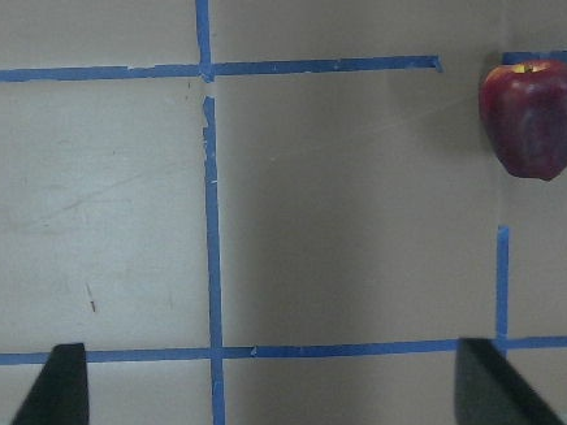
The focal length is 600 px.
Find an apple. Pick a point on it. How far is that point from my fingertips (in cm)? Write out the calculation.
Where the fingertips would meet: at (267, 353), depth ≈ 16.0 cm
Apple: at (536, 105), depth ≈ 42.0 cm
Ahead = object depth − fingertip depth = 42.0 − 16.0 = 26.0 cm
Right of the fingertips ≈ 20.8 cm
Down from the fingertips ≈ -8.0 cm
Straight-line distance = √(ahead² + right² + down²) = √(26.0² + 20.8² + (-8.0)²) = 34.2 cm
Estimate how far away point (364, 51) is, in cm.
47.9
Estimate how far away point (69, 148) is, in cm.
49.0
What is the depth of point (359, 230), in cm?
49.7
